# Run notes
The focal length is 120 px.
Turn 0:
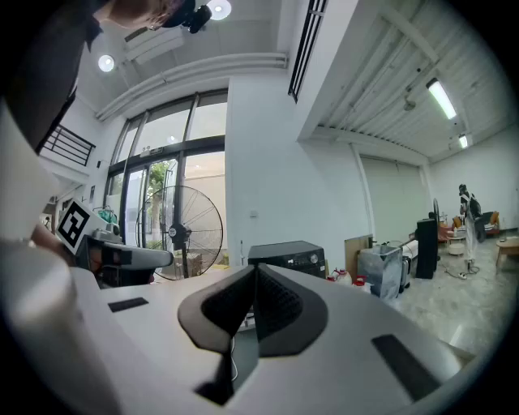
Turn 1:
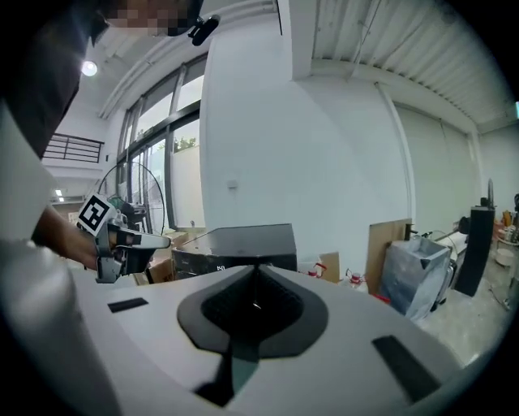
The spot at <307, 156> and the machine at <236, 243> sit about 0.99 m from each other.
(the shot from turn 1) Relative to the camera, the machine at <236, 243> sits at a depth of 0.58 m.
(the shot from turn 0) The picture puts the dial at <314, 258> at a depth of 0.85 m.
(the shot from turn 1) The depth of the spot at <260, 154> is 1.16 m.
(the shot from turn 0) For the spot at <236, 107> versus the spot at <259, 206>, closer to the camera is the spot at <259, 206>.
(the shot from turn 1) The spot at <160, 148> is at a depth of 1.85 m.
